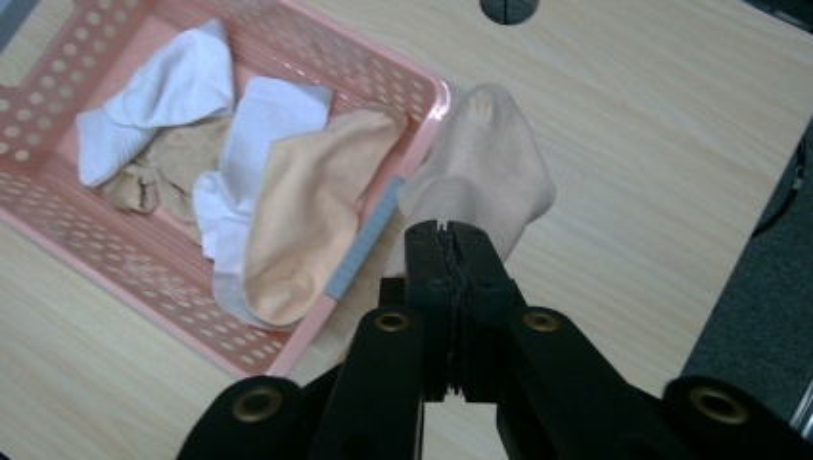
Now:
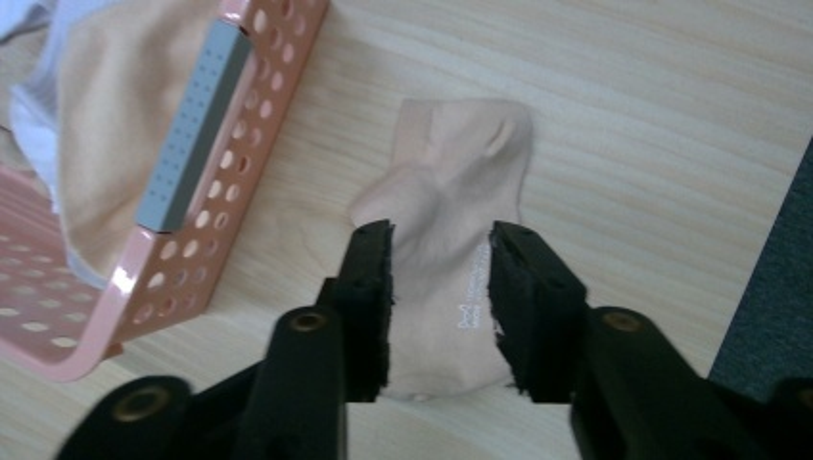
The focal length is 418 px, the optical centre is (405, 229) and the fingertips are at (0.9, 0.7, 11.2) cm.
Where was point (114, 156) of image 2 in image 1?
[283, 232]
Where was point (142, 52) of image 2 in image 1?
[314, 167]
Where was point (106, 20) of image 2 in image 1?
[297, 144]
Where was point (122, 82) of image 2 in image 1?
[300, 186]
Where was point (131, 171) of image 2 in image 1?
[289, 242]
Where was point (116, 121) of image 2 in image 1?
[290, 210]
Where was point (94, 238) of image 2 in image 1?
[255, 286]
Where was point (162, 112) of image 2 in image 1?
[313, 203]
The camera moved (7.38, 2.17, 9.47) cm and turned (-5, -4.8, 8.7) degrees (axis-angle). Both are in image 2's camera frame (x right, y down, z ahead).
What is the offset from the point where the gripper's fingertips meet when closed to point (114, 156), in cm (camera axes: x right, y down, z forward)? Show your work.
Match in image 1: (283, 232)
Lens distortion: small
Corrected for the turn = (283, 232) rotated by (5, 4.8, -8.7) degrees = (319, 211)
Disparity in x = 319 - 114 = 205 px
Pixels from centre = 319 - 405 = -86 px
Depth = (focal length · move right - pixels from centre · move ahead) / disparity = (418 · 7.38 - (-86) · 9.47) / 205 = (3084.84 - (-814.42)) / 205 = 3899.26 / 205 = 19.0 cm
Right of the camera ≈ -13.4 cm
Down from the camera ≈ -3.4 cm
Offset = (right, down, depth) - fingertips = (-13.4, -3.4, 19.0) - (0.9, 0.7, 11.2) = (-14.3, -4.1, 7.8) cm
Between the fingers? no
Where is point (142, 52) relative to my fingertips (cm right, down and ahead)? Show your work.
Match in image 1: (314, 167)
Lens distortion: small
Corrected for the turn = (314, 167) rotated by (5, 4.8, -8.7) degrees = (338, 142)
Disparity in x = 338 - 142 = 196 px
Pixels from centre = 338 - 405 = -67 px
Depth = (focal length · move right - pixels from centre · move ahead) / disparity = (418 · 7.38 - (-67) · 9.47) / 196 = (3084.84 - (-634.49)) / 196 = 3719.33 / 196 = 19.0 cm
Right of the camera = (x - centre x) · depth / focal length = (142 - 405) · 19.0 / 418 = -12.0 cm
Down from the camera = (y - centre y) · depth / focal length = (52 - 229) · 19.0 / 418 = -8.0 cm
Offset = (right, down, depth) - fingertips = (-12.0, -8.0, 19.0) - (0.9, 0.7, 11.2) = (-12.9, -8.7, 7.8) cm
Between the fingers? no
